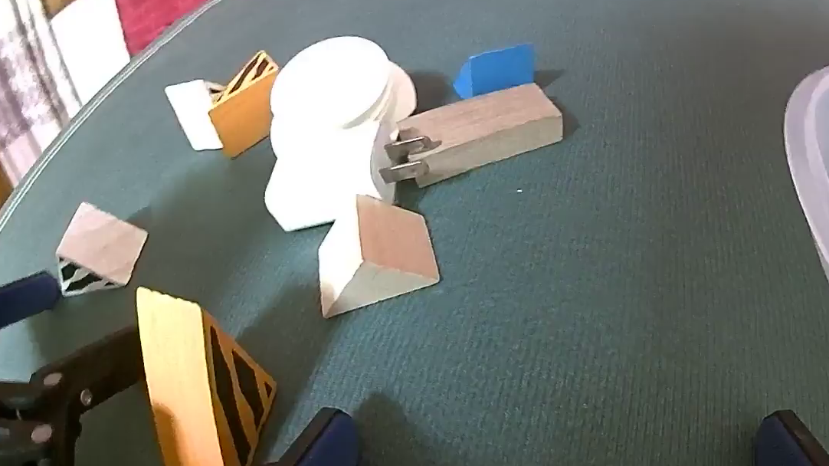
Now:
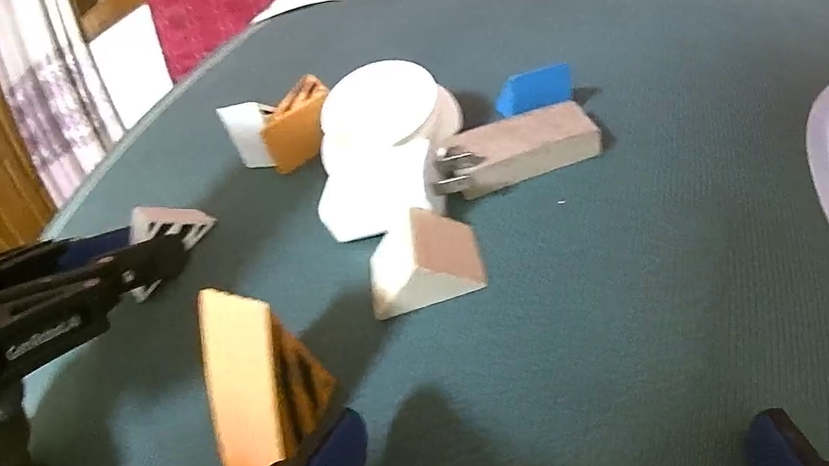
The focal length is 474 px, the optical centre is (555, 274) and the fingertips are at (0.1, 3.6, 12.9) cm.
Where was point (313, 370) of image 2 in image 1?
[255, 373]
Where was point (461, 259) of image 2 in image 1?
[412, 252]
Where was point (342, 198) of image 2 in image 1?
[289, 184]
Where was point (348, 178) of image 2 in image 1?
[296, 163]
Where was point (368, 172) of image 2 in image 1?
[316, 156]
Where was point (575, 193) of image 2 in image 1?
[534, 181]
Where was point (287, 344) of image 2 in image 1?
[226, 345]
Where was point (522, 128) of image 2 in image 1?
[480, 111]
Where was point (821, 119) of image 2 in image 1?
[800, 112]
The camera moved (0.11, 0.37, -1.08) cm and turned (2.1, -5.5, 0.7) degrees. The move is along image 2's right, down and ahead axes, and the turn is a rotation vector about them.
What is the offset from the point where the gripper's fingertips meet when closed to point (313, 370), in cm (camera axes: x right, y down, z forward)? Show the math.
Match in image 1: (255, 373)
Lens distortion: too large to triangulate
Estimated depth ~ 12.6 cm
Right of the camera ~ -7.2 cm
Down from the camera ~ 2.9 cm
From the fingertips = (right, down, depth) - fingertips = (-7.2, 2.9, 12.6) - (0.1, 3.6, 12.9) = (-7.3, -0.7, -0.3) cm
Is that point where the fingertips would close? no
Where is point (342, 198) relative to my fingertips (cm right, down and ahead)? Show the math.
Match in image 1: (289, 184)
Lens distortion: too large to triangulate
Estimated depth ~ 16.0 cm
Right of the camera ~ -7.8 cm
Down from the camera ~ -2.8 cm
From the fingertips = (right, down, depth) - fingertips = (-7.8, -2.8, 16.0) - (0.1, 3.6, 12.9) = (-7.9, -6.4, 3.1) cm
Is that point where the fingertips would close? no
